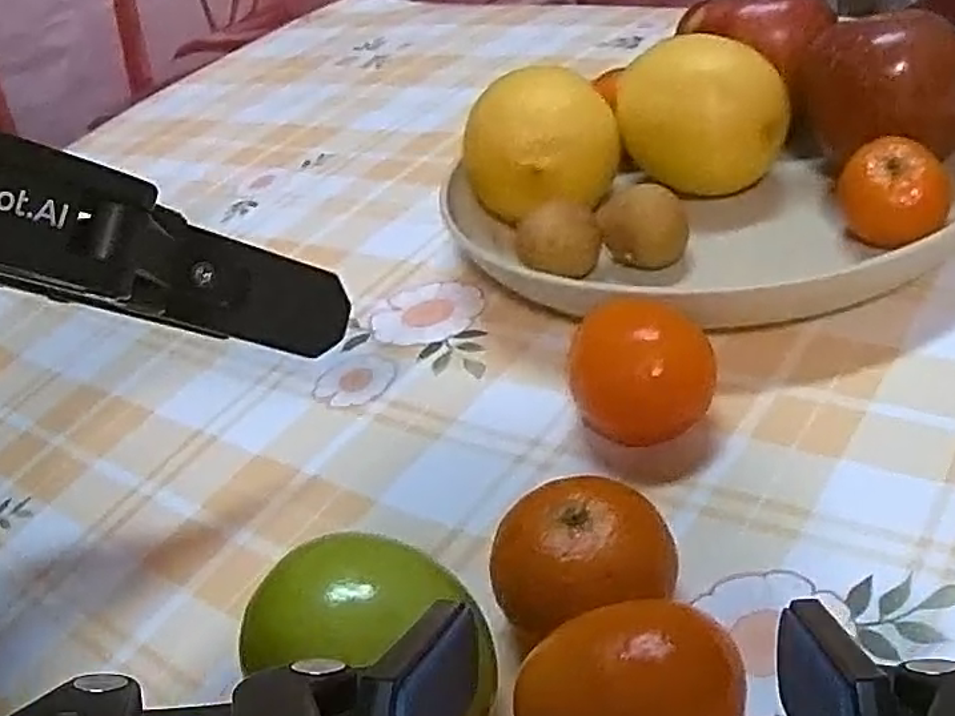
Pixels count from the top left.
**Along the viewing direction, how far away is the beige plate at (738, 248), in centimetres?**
32.3 cm

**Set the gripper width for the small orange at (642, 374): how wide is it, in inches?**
1.4 in

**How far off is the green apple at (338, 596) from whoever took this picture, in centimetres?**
15.5 cm

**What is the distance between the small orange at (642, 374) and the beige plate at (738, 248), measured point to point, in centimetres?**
10.0 cm

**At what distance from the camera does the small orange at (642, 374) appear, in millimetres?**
239 mm

